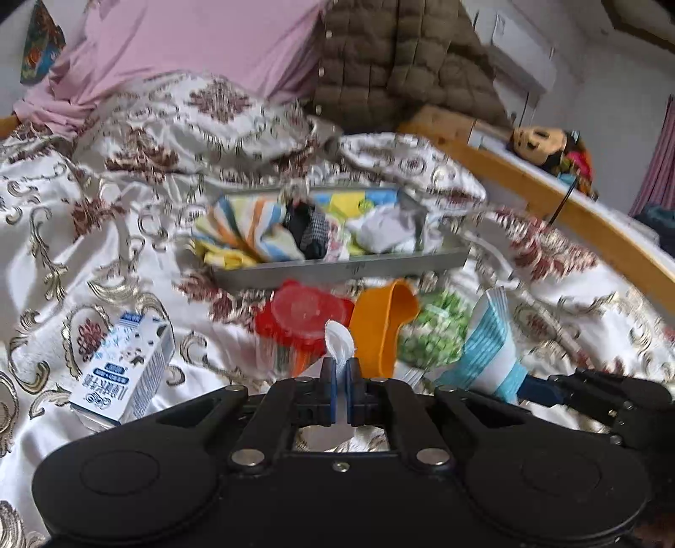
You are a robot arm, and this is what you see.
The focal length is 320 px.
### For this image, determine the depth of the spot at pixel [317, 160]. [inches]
31.1 in.

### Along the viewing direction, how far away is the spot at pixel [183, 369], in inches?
10.1 in.

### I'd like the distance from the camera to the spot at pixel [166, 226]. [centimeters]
44.0 cm.

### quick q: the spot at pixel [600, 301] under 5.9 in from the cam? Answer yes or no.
No.

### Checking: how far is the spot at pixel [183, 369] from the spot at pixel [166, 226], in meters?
0.287 m.

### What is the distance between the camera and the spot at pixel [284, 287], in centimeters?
30.6 cm.

